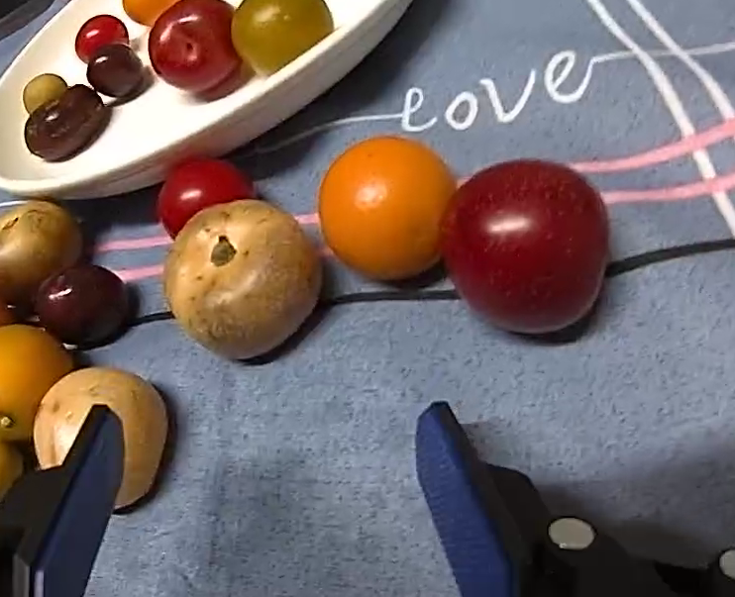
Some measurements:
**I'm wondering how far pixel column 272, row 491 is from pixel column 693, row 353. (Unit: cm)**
10.5 cm

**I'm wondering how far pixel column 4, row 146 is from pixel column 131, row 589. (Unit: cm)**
22.9 cm

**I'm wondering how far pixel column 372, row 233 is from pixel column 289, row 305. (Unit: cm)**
2.8 cm

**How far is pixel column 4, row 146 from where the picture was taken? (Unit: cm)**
25.8 cm

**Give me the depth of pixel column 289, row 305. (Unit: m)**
0.153 m

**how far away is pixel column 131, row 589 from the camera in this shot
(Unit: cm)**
13.8 cm

